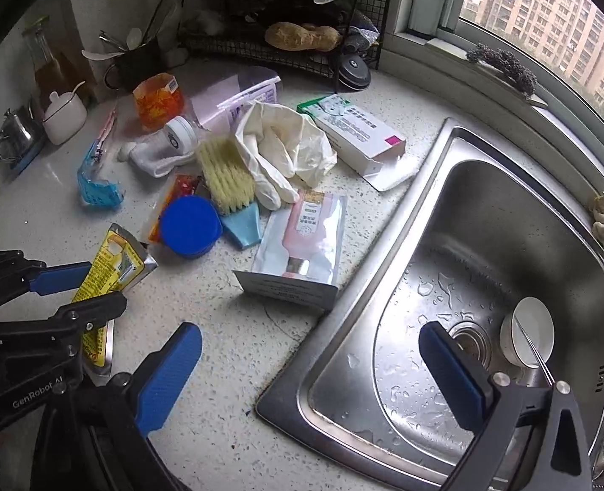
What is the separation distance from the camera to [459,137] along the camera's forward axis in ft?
0.92

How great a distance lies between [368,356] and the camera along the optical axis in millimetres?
160

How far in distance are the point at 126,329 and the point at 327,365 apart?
15.3 cm

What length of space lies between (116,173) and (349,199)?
26.0 centimetres

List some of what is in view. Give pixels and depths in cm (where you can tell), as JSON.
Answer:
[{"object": "white bowl", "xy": [539, 325]}, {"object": "silver pouch", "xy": [305, 235], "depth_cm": 19.7}, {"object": "open box", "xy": [360, 138], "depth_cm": 22.2}, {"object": "wire rack", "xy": [273, 53]}, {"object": "steel sink", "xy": [500, 223], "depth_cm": 30.7}]

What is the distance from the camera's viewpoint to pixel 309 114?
0.24 m

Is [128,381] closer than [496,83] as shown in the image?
Yes

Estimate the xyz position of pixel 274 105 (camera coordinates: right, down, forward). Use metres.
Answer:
(-0.024, -0.116, 0.192)

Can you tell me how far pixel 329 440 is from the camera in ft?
0.42

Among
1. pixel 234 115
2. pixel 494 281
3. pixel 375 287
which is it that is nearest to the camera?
pixel 375 287

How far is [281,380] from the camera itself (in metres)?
0.15

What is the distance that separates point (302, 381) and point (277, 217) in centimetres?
12.3

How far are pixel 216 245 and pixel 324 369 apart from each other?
0.12 metres

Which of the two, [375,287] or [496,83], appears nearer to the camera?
[375,287]

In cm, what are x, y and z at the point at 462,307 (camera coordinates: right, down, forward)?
(26.6, 10.3, 36.0)

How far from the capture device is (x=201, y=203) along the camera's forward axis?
0.592ft

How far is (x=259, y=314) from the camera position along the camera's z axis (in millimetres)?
171

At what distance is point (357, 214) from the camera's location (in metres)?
0.21
